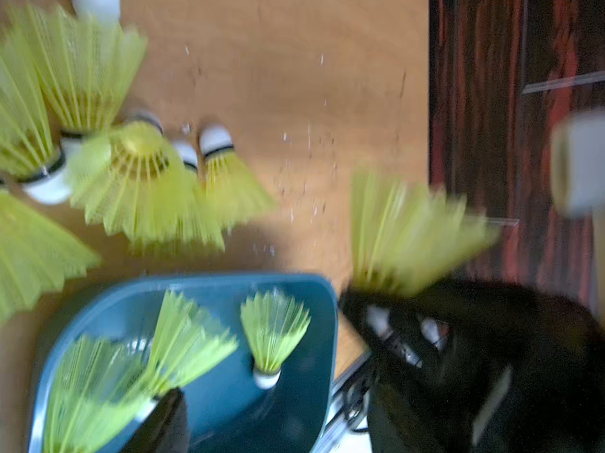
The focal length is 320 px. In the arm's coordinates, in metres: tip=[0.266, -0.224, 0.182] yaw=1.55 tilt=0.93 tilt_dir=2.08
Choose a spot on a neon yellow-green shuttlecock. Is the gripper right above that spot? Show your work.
Neon yellow-green shuttlecock: pixel (416, 235)
Where the gripper would land: (69, 292)
Gap right in the picture ~ 0.088 m
Gap up in the picture ~ 0.041 m
Picture right, in the arm's axes = (cos(yaw), sin(yaw)) = (cos(1.55), sin(1.55)) = (0.021, 1.000)
Picture up, in the arm's axes = (-sin(yaw), cos(yaw)) = (-1.000, 0.021)
Move = gap right * picture right + gap up * picture up = 0.088 * (0.021, 1.000) + 0.041 * (-1.000, 0.021) = (-0.039, 0.089) m
Goal = tip + move = (0.266, -0.224) + (-0.039, 0.089) = (0.227, -0.135) m
Length of the move = sqrt((-0.039)**2 + 0.089**2) = 0.097 m
Lined up (within 0.02 m)? 0.097 >= 0.02, so no
